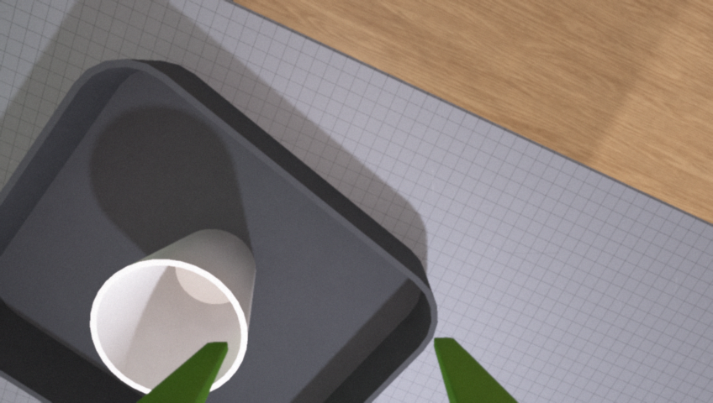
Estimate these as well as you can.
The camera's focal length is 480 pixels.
**Which of the cup at 176,308 and the surface at 293,19 is the camera farther from?**
the surface at 293,19

**Which of the tray at 168,187 and the surface at 694,70 is the camera farther from?**
the surface at 694,70

**depth from camera for the surface at 134,83**
30.5 centimetres

**Tell me the distance from the viewpoint to the surface at 356,389.**
33.6 centimetres

**Could you estimate how far the surface at 398,352 is from the camera?**
32.3 centimetres

**So how far away from us is the surface at 419,164 in this picture?**
32.3 centimetres

